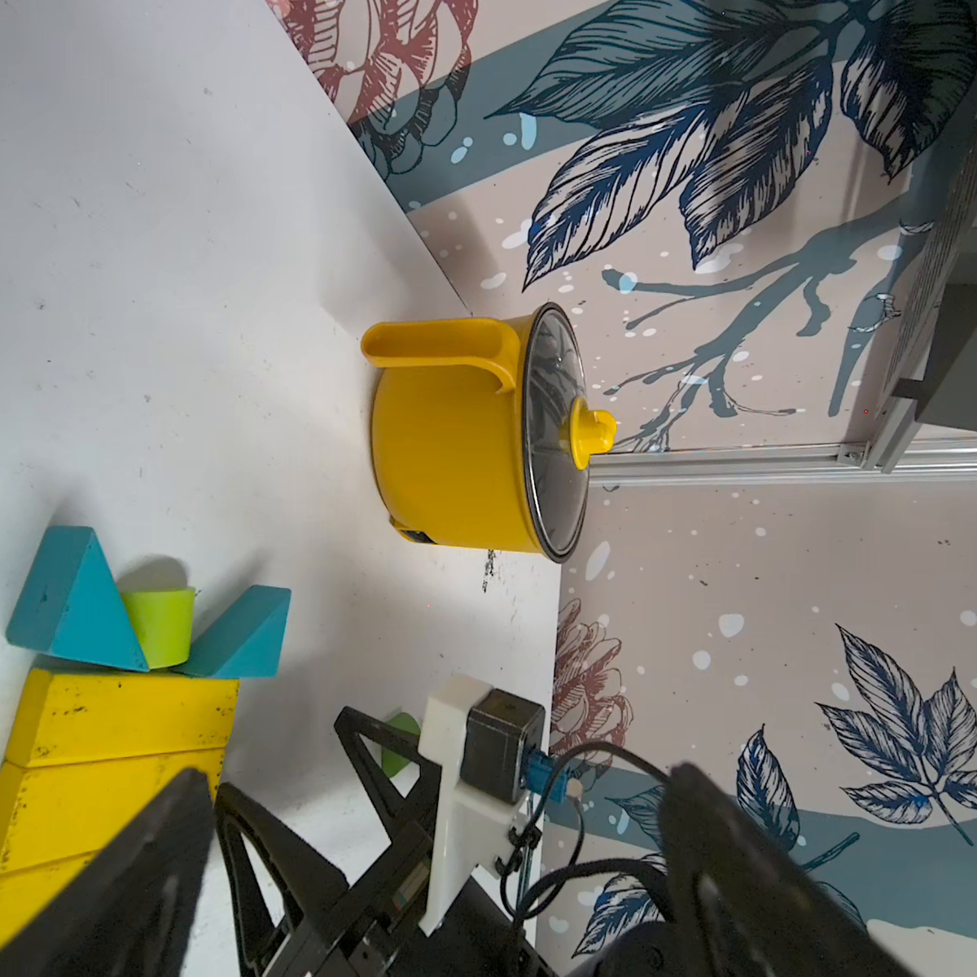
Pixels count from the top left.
[request] distance from camera to the yellow rectangular block at (82,717), in cm? Answer in JSON.
[reply] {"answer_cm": 20.4}
[request] Would you mind estimating how wide the yellow pot at (489,432) is, in cm? Answer in JSON.
[reply] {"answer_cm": 17.0}
[request] Which one is farther, camera-wise: the yellow pot at (489,432) or the teal triangle at (234,649)? Answer in JSON.
[reply] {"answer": "yellow pot"}
